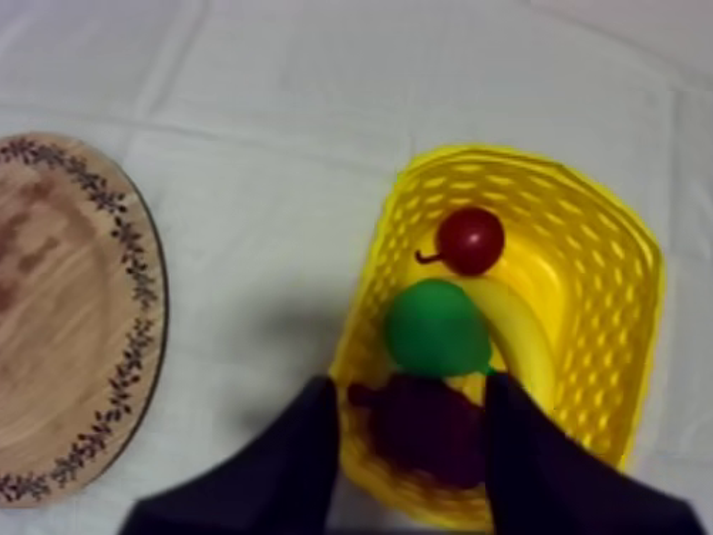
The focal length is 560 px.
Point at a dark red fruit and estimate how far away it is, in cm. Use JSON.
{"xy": [471, 238], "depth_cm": 37.0}
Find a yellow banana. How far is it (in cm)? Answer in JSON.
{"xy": [518, 333], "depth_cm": 37.3}
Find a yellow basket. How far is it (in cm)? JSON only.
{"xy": [581, 262], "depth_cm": 39.1}
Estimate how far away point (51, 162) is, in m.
0.365
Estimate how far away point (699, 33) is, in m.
0.444
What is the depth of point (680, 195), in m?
0.454
